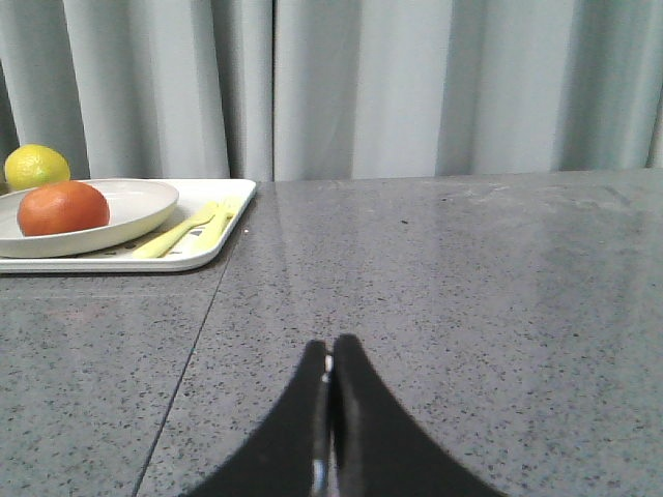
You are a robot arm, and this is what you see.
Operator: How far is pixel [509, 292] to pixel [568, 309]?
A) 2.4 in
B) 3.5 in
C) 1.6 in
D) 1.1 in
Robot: C
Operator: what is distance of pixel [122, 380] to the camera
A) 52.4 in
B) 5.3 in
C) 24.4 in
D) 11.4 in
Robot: D
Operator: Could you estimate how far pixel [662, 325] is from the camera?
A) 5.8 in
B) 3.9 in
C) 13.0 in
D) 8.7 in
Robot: C
